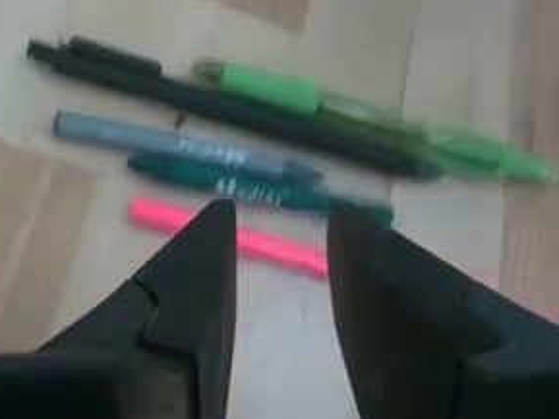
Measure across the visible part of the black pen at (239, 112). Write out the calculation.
Physical span ≈ 14.7 cm
Edge pixels: (27, 48), (438, 172)
Span in the image = √((438 − 27)² + (172 − 48)²) = 429 px
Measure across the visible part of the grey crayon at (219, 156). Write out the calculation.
Physical span ≈ 8.9 cm
Edge pixels: (53, 122), (320, 177)
Span in the image = √((320 − 53)² + (177 − 122)²) = 273 px
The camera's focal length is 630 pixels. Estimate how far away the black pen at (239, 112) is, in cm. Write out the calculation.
Distance = focal length × physical span / span in the image = 630 × 14.7 / 429 = 21.6 cm
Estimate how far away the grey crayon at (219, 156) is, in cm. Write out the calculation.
Distance = focal length × physical span / span in the image = 630 × 8.9 / 273 = 20.5 cm
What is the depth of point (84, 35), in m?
0.216
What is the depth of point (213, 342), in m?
0.070
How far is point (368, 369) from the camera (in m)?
0.084
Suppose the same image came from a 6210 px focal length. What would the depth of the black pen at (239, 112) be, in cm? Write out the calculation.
Distance = focal length × physical span / span in the image = 6210 × 14.7 / 429 = 212.8 cm
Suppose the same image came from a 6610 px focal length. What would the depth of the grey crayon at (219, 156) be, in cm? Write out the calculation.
Distance = focal length × physical span / span in the image = 6610 × 8.9 / 273 = 215.5 cm
